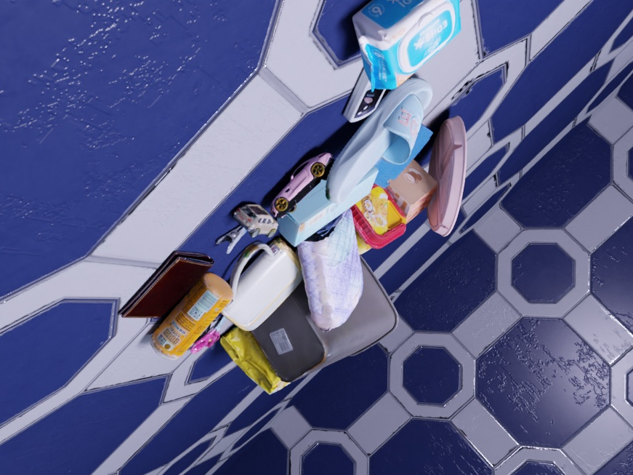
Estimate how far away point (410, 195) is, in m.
1.25
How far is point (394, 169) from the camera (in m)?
1.14
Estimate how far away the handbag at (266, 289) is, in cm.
112.7
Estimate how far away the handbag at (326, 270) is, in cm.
117.1
